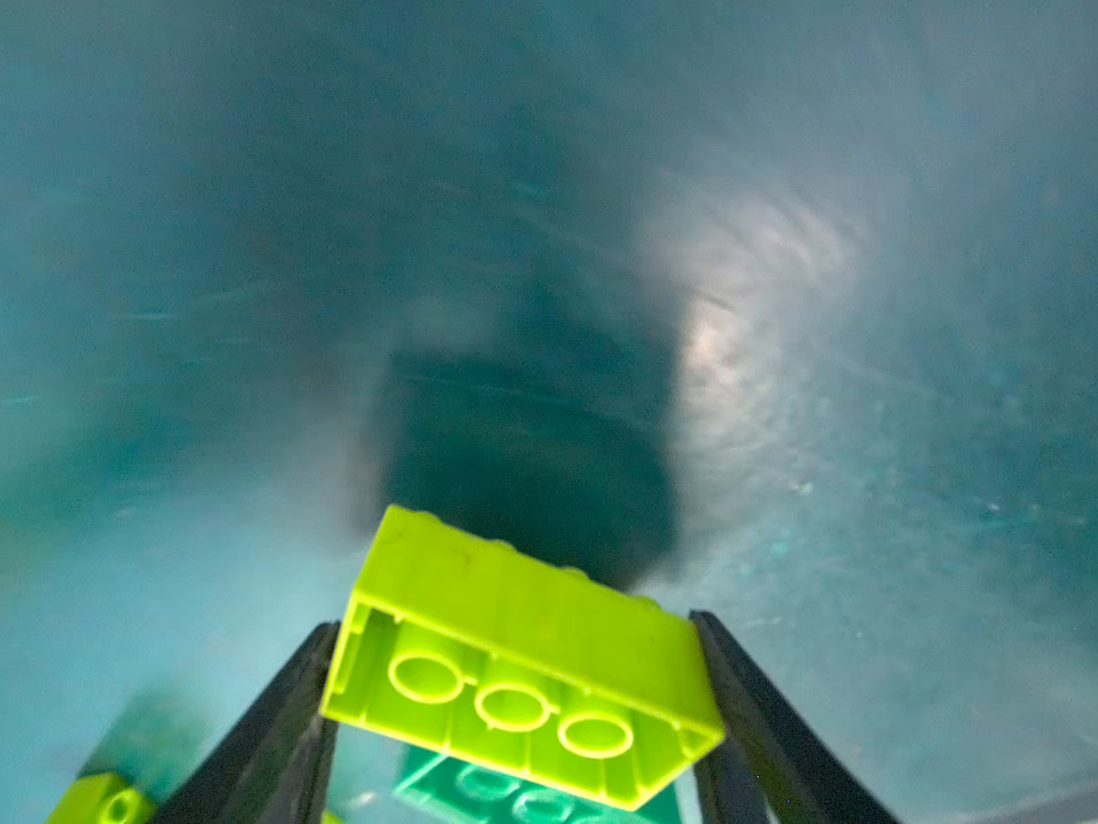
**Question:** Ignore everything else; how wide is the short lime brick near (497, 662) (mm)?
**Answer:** 37 millimeters.

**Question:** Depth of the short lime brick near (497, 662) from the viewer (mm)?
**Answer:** 78 millimeters.

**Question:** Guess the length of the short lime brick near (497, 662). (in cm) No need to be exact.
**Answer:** 6 centimeters.

